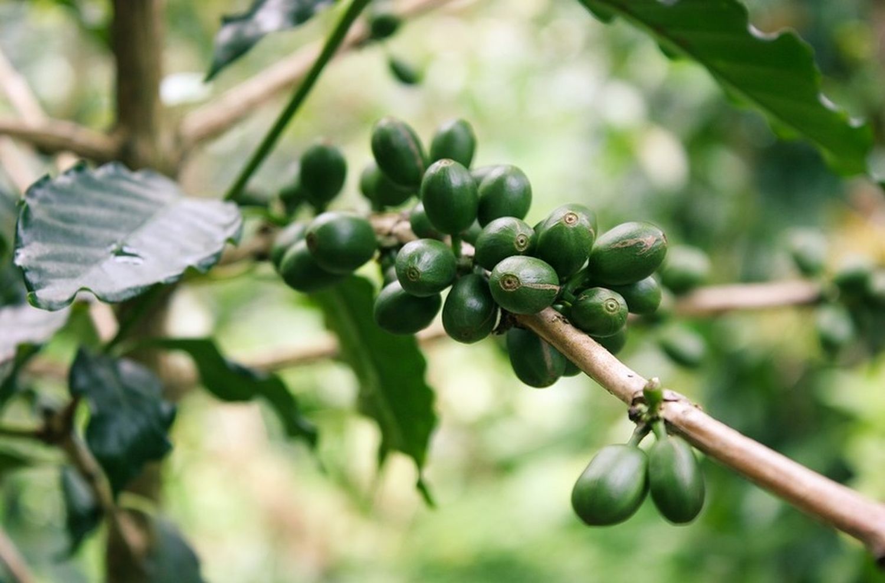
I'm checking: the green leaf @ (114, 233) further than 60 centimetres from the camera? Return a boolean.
false
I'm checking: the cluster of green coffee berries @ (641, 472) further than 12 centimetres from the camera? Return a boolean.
true
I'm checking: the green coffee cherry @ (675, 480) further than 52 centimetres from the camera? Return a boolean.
false
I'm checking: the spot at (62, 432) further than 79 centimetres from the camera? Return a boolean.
false
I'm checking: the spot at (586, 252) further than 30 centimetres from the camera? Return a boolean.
false
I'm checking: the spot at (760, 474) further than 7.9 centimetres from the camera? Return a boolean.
true
